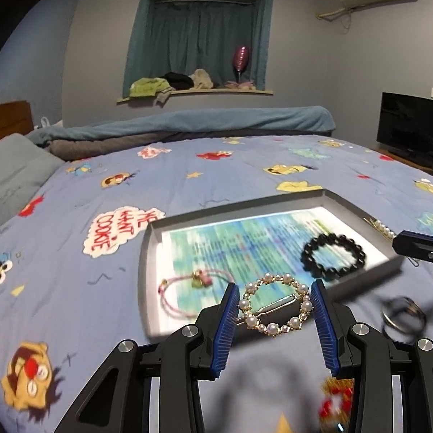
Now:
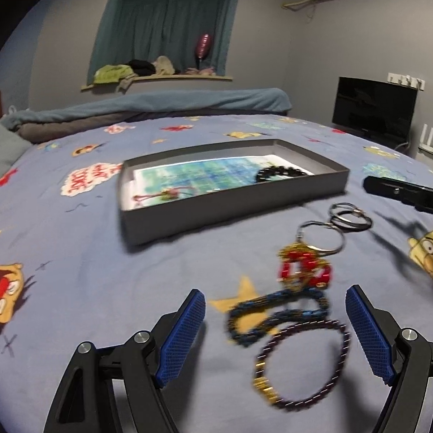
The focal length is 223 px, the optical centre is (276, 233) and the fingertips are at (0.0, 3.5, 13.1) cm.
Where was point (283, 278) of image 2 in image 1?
[322, 418]
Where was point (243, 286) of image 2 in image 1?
[280, 428]
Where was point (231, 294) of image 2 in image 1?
out of view
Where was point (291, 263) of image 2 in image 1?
[332, 398]
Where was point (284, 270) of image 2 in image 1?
[323, 408]
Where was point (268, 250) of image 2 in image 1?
[310, 376]
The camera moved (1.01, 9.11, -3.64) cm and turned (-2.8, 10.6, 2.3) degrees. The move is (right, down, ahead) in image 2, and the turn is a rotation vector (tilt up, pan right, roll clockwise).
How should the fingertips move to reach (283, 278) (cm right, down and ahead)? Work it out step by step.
Match in image 1: (322, 418)
Lens distortion: too large to triangulate
Depth ~ 16.3 cm
Right of the camera = (x - centre x) * depth / focal length = (283 - 276) * 16.3 / 223 = 0.5 cm
Down from the camera = (y - centre y) * depth / focal length = (278 - 233) * 16.3 / 223 = 3.3 cm
From the fingertips = (right, down, depth) - fingertips = (0.5, 3.3, 16.3) - (0.0, 3.5, 13.1) = (0.5, -0.2, 3.2) cm
Between the fingers? no
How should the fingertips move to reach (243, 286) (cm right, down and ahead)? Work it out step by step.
Match in image 1: (280, 428)
Lens distortion: too large to triangulate
Depth ~ 15.4 cm
Right of the camera = (x - centre x) * depth / focal length = (243 - 276) * 15.4 / 223 = -2.3 cm
Down from the camera = (y - centre y) * depth / focal length = (286 - 233) * 15.4 / 223 = 3.7 cm
From the fingertips = (right, down, depth) - fingertips = (-2.3, 3.7, 15.4) - (0.0, 3.5, 13.1) = (-2.3, 0.2, 2.3) cm
Between the fingers? no
